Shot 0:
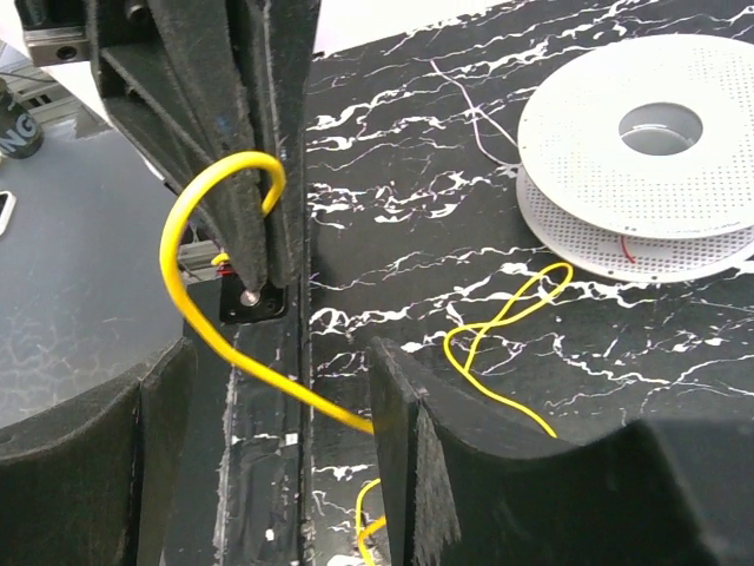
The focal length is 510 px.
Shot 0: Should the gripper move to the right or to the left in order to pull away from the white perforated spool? left
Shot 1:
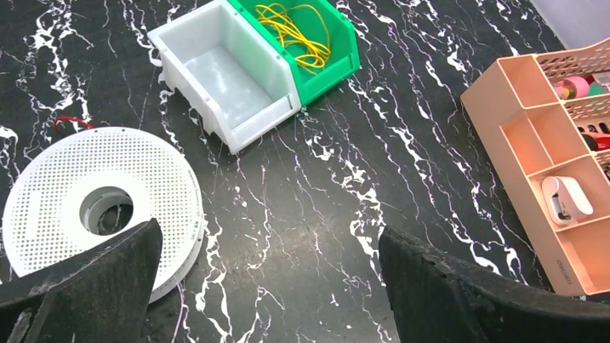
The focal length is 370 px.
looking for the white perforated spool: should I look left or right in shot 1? left
